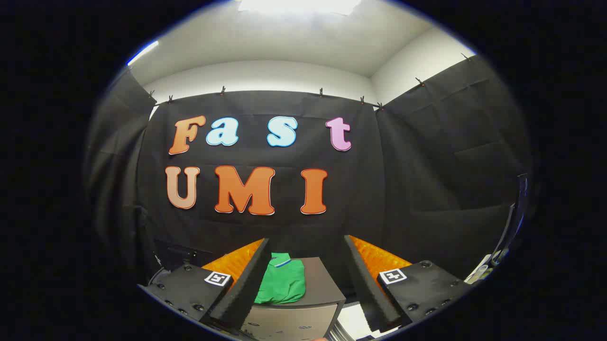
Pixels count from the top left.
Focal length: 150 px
I'd like to know which is nearer the camera: the spot at pixel (312,84) or the spot at pixel (390,186).

spot at pixel (390,186)

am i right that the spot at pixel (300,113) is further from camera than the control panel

Not visible

Estimate the distance between the camera and the spot at pixel (231,198). Give it in inches. Leave out the unit.

33.2

